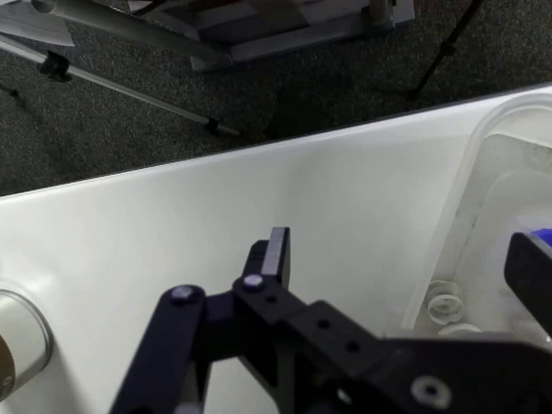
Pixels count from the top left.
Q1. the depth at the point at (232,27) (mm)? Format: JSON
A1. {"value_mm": 1065}

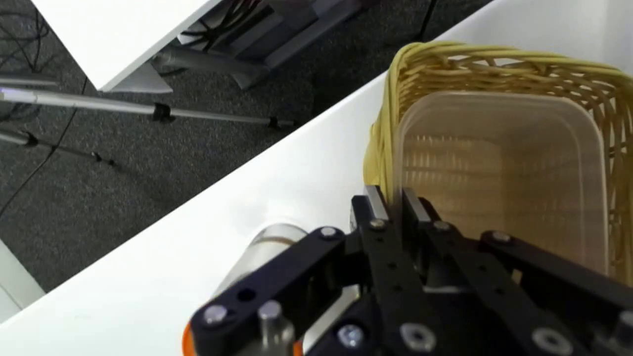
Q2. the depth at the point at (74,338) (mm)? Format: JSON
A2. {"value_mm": 401}

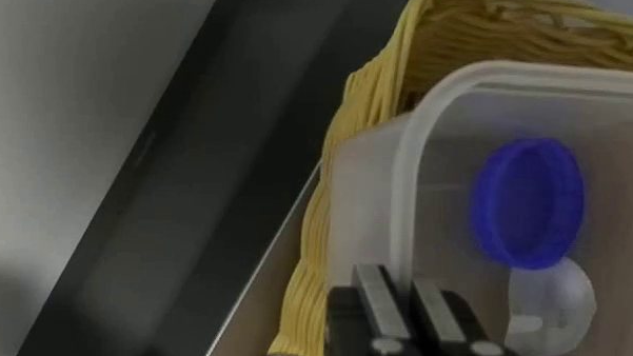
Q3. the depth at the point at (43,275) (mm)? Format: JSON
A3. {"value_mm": 489}

